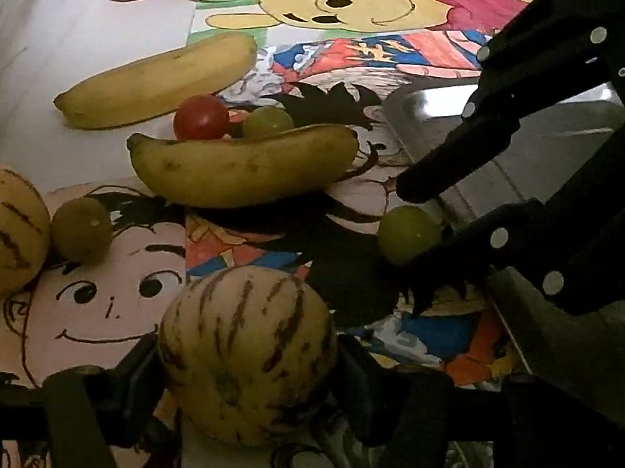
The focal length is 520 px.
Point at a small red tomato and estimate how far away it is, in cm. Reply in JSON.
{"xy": [201, 117], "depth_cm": 26.7}
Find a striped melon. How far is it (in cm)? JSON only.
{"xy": [248, 338], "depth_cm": 12.7}
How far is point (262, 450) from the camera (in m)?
0.151
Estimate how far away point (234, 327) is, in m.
0.128
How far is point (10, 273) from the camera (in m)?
0.190
